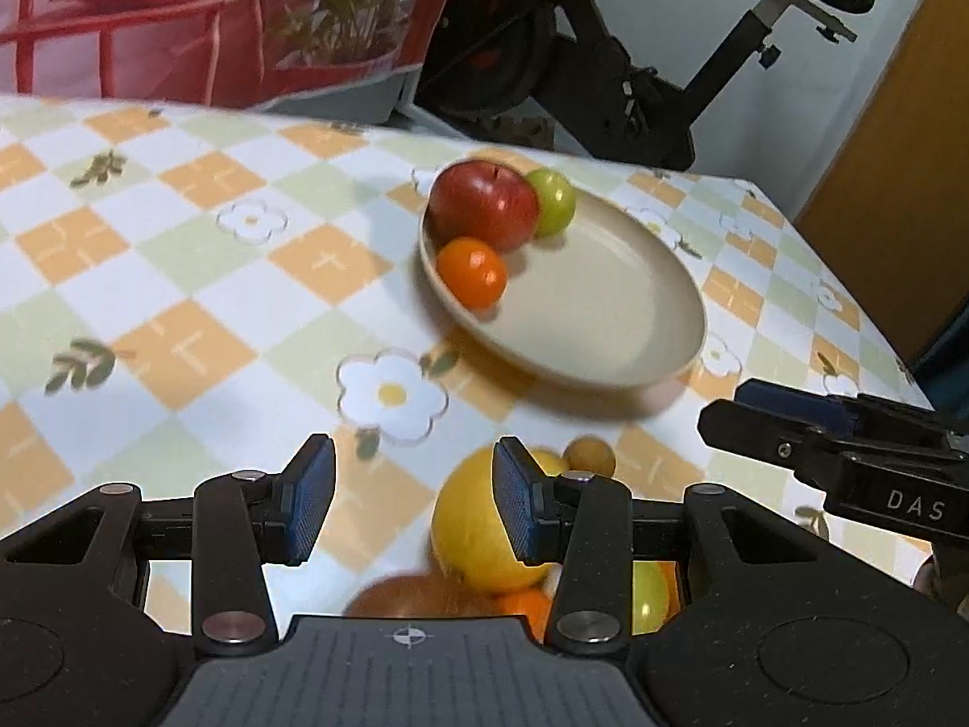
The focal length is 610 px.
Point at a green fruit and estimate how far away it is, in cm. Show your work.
Location: (552, 202)
Opposite edges: (546, 167), (559, 235)
Apparent size = sqrt((559 - 546)^2 + (235 - 167)^2) = 69 px
Real size ≈ 4.7 cm
Distance from the camera = focal length * real size / apparent size = 610 * 4.7 / 69 = 41.6 cm
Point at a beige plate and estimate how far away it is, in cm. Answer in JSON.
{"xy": [609, 318], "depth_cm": 37.2}
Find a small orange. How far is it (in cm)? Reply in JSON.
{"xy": [472, 272], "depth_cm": 32.9}
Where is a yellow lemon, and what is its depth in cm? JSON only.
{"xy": [475, 529], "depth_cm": 20.5}
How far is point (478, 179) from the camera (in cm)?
34.5
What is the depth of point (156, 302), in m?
0.300
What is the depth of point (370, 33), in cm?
113.1
